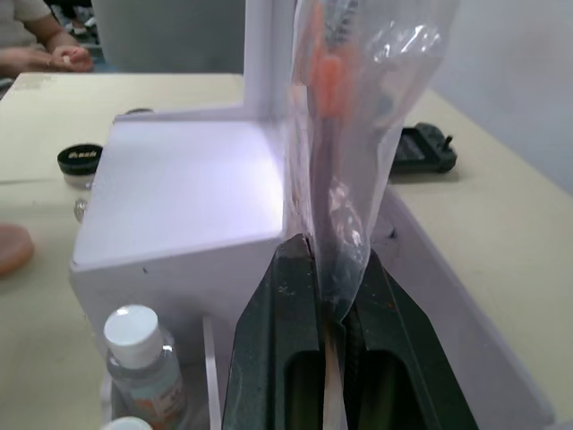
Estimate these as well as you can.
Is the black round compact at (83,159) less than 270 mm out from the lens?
no
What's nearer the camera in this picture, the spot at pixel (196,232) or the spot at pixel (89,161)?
spot at pixel (196,232)
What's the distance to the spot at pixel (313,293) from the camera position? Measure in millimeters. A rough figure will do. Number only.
65
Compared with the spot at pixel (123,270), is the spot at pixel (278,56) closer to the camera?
no
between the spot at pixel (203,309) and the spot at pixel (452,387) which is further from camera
spot at pixel (203,309)
